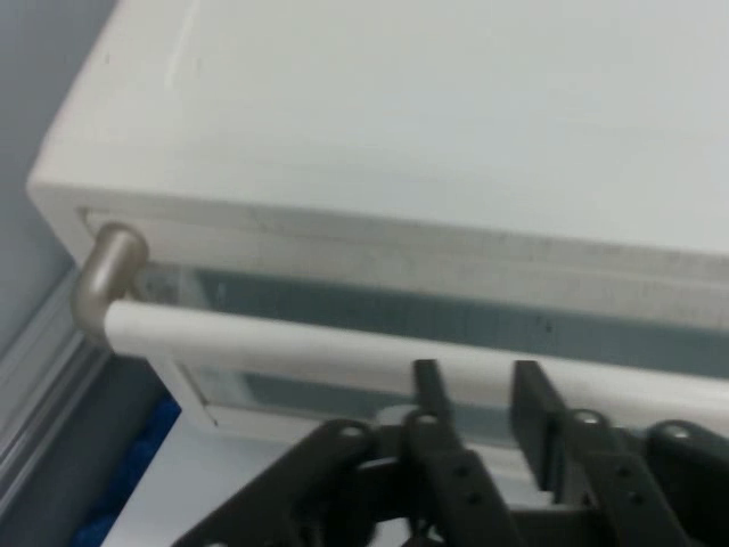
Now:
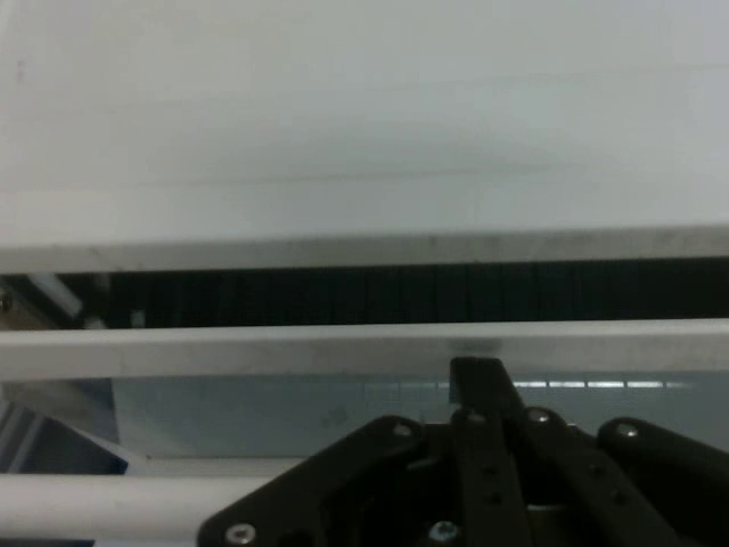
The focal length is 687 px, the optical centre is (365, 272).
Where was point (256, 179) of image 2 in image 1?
[375, 176]
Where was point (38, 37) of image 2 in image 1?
[215, 48]
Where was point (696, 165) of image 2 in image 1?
[702, 211]
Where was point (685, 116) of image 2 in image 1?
[699, 175]
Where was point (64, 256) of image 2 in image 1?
[227, 212]
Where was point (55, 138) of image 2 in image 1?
[226, 125]
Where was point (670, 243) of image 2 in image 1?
[676, 264]
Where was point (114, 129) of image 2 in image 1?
[271, 125]
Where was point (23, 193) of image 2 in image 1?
[201, 161]
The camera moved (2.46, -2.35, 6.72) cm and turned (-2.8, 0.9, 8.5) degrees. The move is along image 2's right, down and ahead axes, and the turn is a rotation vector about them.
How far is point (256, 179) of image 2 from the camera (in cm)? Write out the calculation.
Same point in image 1: (375, 176)
Lens distortion: small
Corrected for the turn = (375, 176) rotated by (2.8, -0.9, -8.5) degrees = (347, 142)
Disparity in x = 347 - 256 = 91 px
Pixels from centre = 347 - 365 = -18 px
Depth = (focal length × move right - pixels from centre × move ahead) / disparity = (687 × 2.46 - (-18) × 6.72) / 91 = (1690.02 - (-120.96)) / 91 = 1810.98 / 91 = 19.9 cm
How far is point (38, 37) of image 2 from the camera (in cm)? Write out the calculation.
Same point in image 1: (215, 48)
Lens distortion: small
Corrected for the turn = (215, 48) rotated by (2.8, -0.9, -8.5) degrees = (166, 36)
Disparity in x = 166 - 38 = 128 px
Pixels from centre = 166 - 365 = -199 px
Depth = (focal length × move right - pixels from centre × move ahead) / disparity = (687 × 2.46 - (-199) × 6.72) / 128 = (1690.02 - (-1337.28)) / 128 = 3027.3 / 128 = 23.7 cm
